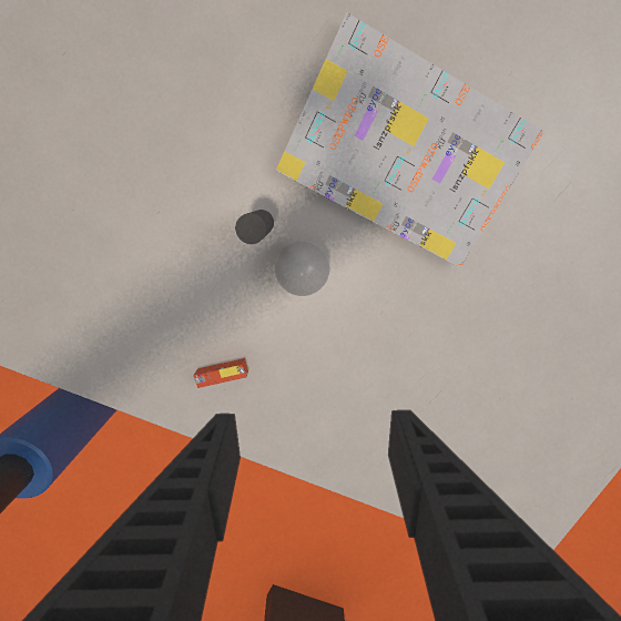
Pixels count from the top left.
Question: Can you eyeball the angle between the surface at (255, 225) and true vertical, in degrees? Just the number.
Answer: 90

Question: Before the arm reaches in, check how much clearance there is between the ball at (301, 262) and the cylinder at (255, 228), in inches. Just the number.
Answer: 0.8

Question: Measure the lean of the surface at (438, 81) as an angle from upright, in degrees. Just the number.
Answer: 90

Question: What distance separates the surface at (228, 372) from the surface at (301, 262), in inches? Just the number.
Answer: 6.3

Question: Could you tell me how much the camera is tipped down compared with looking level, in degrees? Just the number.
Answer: 73

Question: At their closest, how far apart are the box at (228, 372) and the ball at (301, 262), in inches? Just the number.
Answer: 4.0

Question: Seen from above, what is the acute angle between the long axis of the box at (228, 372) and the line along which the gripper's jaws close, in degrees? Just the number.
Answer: 12

